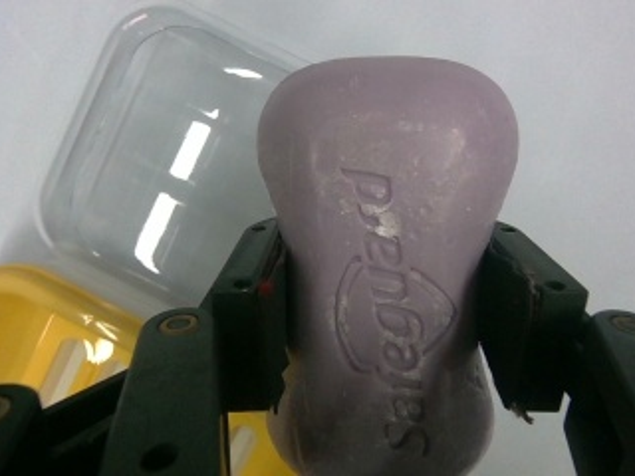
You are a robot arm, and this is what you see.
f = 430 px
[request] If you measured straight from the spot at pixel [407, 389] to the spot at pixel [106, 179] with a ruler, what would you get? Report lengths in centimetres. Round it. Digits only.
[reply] 14
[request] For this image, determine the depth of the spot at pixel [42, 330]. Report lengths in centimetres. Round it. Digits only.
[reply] 16
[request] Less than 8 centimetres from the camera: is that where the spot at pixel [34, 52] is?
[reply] no
